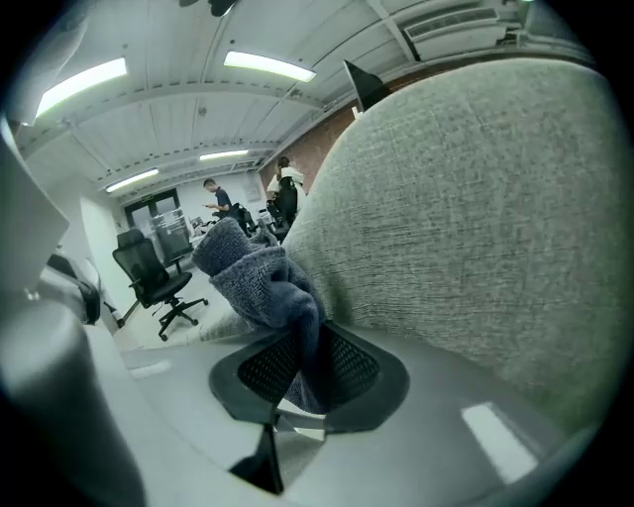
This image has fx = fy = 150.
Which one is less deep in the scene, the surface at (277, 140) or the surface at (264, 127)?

The surface at (264, 127) sits closer.

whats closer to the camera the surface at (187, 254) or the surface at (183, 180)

The surface at (183, 180).

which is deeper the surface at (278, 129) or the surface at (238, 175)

I'd go with the surface at (238, 175).

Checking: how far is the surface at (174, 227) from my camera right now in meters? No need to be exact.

The depth is 3.7 m.

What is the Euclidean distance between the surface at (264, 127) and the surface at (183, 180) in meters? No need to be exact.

2.9 m or so.

